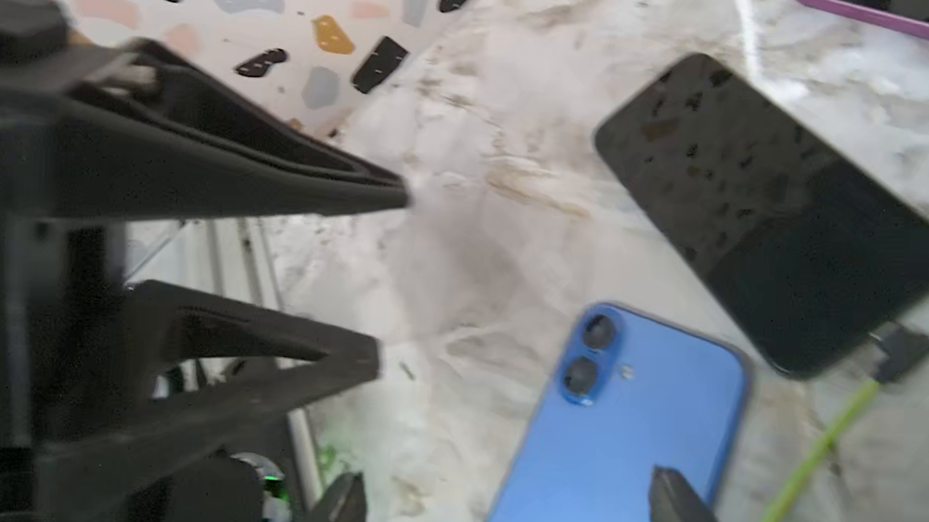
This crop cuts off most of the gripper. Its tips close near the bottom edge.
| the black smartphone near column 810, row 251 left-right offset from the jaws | Right: 111 mm |
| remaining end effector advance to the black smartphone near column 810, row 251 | 109 mm |
